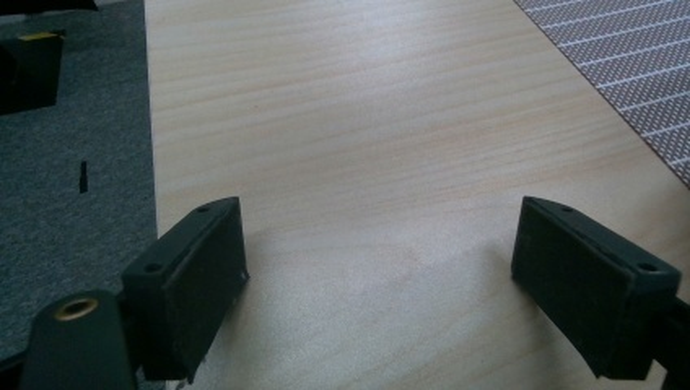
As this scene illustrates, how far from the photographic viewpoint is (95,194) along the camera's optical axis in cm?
89.1

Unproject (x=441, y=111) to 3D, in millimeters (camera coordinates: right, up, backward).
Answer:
(36, 32, -134)

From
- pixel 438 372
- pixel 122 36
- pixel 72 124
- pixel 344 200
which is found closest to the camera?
pixel 438 372

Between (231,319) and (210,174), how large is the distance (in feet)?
0.16

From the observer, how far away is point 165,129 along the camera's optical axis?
0.13 m

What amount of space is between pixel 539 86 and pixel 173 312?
0.487 ft

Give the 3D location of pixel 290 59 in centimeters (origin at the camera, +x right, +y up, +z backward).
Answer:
(-2.3, 5.7, -14.8)

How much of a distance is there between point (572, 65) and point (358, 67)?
0.09 m

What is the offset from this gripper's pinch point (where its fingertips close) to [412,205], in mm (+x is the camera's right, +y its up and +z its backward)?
(12, 4, -1)

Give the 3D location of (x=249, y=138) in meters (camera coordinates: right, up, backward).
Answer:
(-0.034, 0.020, -0.127)

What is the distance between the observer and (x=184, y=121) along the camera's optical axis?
0.13 meters

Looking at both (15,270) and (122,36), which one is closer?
(15,270)

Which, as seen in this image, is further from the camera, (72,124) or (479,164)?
(72,124)

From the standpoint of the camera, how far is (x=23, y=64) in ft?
3.68

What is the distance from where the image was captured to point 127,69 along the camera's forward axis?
1.11m

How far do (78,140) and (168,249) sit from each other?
116.6cm

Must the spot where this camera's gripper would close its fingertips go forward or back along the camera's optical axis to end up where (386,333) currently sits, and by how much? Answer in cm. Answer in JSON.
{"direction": "back", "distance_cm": 1.8}

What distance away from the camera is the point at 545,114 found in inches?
5.25

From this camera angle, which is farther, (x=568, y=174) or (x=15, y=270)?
(x=15, y=270)

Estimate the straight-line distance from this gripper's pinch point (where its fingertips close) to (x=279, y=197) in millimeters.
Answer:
32

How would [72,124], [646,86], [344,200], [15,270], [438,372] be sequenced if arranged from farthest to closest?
[72,124], [15,270], [646,86], [344,200], [438,372]

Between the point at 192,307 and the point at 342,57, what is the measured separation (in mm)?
118

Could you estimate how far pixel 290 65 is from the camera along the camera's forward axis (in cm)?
14.5

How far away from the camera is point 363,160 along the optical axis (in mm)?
123

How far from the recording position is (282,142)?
0.414 feet

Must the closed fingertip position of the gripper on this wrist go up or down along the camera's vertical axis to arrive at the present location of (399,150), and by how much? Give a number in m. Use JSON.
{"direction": "up", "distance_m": 0.023}

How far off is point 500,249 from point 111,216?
38.54 inches
